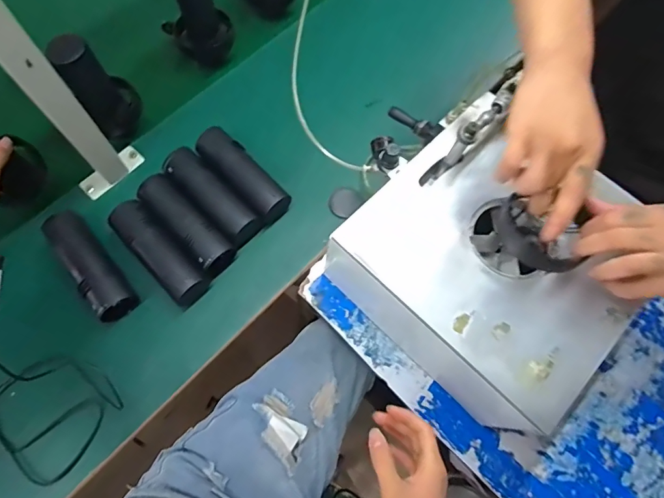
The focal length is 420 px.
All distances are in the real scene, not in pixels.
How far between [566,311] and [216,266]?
437 millimetres

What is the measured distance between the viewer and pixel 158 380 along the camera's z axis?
1.949 feet

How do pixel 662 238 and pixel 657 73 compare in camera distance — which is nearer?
pixel 662 238

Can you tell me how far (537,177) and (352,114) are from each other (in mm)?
494

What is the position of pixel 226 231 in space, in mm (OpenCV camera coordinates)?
(-148, -25, 582)

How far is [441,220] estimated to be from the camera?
1.689ft

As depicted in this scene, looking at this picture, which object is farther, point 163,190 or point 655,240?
point 163,190

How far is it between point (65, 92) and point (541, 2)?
1.754 ft

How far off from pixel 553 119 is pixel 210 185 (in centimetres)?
43.3

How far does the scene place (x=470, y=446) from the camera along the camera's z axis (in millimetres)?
574

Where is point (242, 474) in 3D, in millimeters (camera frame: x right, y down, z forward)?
(-102, 253, 470)

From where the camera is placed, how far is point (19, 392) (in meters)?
0.54

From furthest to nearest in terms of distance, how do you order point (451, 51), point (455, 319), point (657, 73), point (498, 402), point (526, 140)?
1. point (451, 51)
2. point (657, 73)
3. point (498, 402)
4. point (455, 319)
5. point (526, 140)

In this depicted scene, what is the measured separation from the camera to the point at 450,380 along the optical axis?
23.49 inches

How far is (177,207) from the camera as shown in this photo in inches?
23.13

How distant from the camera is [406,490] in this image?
0.41 m

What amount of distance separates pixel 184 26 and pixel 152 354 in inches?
21.28

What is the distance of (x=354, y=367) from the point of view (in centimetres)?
62.0

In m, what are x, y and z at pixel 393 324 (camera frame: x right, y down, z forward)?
(0.089, 0.112, 0.630)

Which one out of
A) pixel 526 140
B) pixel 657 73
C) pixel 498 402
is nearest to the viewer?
pixel 526 140

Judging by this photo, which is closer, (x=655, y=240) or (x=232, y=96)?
(x=655, y=240)

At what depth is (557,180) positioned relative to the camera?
1.433 ft

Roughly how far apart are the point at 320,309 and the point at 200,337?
7.27 inches
